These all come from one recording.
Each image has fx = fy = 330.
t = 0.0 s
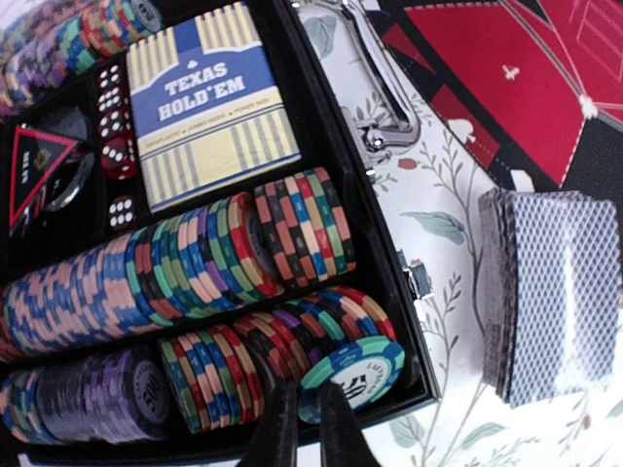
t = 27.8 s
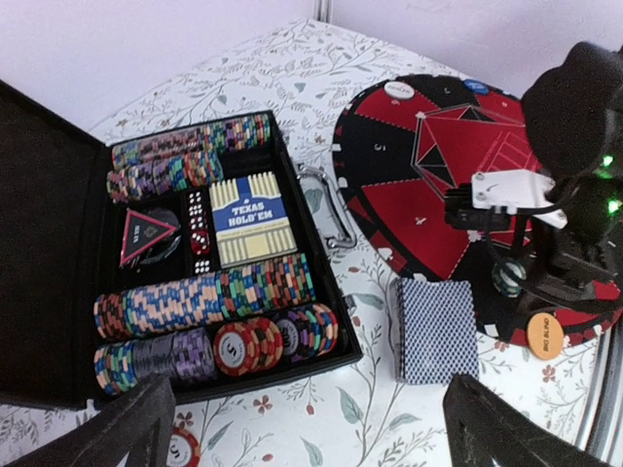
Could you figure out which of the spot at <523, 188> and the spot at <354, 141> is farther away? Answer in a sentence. The more distant is the spot at <354, 141>.
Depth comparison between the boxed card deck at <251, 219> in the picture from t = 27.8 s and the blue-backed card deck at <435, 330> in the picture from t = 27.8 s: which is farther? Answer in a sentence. The boxed card deck is the more distant one.
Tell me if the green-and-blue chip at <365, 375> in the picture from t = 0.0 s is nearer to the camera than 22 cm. yes
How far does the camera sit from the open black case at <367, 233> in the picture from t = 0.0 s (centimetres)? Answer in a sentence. The depth is 10.8 cm.
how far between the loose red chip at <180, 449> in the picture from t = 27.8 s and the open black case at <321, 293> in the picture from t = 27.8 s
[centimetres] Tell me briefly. About 16.5 cm apart.
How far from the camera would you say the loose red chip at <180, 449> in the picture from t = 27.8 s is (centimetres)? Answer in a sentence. The camera is 20.0 cm from the loose red chip at <180, 449> in the picture from t = 27.8 s.
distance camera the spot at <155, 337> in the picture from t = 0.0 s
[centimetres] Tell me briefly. Around 11.5 cm.
